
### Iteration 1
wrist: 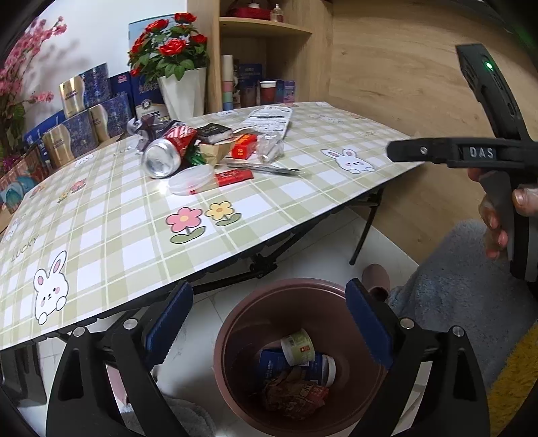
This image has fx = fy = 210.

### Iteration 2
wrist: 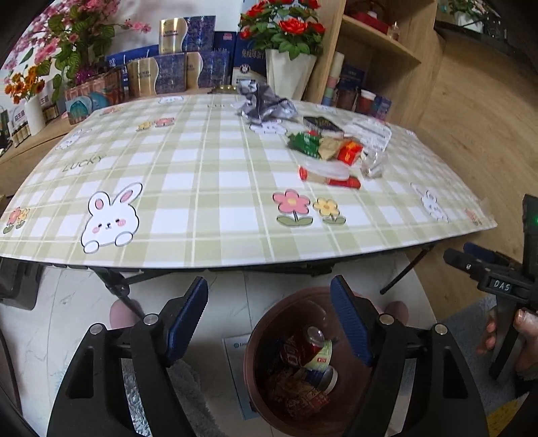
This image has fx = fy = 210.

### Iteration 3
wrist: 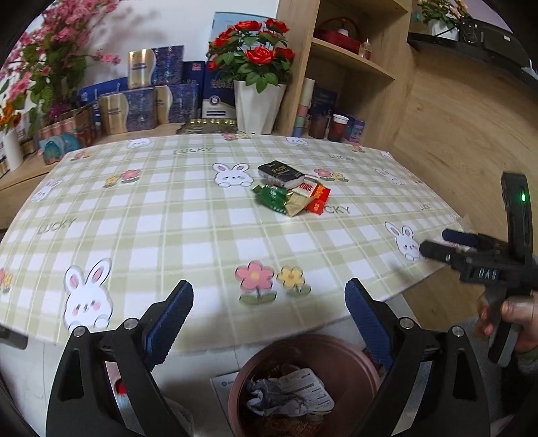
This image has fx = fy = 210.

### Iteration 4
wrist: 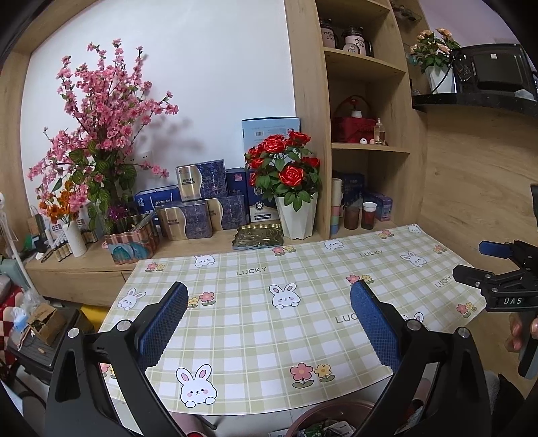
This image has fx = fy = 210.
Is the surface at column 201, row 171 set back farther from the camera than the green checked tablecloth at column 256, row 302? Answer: Yep.
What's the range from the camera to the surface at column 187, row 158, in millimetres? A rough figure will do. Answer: Approximately 965 millimeters.
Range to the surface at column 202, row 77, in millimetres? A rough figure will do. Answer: Approximately 812 millimeters.
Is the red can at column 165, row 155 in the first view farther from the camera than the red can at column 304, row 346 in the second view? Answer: Nope.
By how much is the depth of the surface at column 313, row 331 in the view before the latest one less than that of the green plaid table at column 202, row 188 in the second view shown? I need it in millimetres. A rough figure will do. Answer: 34 millimeters.
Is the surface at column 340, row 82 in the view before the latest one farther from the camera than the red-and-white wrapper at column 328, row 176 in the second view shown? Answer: Yep.
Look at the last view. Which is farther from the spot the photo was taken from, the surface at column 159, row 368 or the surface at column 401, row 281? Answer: The surface at column 401, row 281.
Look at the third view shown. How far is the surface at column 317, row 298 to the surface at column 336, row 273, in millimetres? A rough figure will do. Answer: Approximately 47 millimeters.
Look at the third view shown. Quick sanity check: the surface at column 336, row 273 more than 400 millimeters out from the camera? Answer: Nope.
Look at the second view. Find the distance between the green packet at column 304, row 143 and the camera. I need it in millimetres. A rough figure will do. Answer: Approximately 293 millimeters.
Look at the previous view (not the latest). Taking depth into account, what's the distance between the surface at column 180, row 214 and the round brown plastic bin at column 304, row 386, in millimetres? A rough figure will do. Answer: Approximately 399 millimeters.
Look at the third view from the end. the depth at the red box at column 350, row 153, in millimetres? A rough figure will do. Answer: Approximately 297 millimeters.
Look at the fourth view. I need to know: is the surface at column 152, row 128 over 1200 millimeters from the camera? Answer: Nope.
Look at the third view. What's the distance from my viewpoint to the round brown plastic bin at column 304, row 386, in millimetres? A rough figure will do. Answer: Approximately 319 millimeters.
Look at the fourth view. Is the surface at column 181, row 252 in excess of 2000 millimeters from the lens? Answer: Nope.
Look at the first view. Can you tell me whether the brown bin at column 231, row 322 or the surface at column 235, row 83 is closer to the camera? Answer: The brown bin at column 231, row 322.
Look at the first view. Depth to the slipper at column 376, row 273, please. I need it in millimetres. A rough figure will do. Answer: Approximately 647 millimeters.
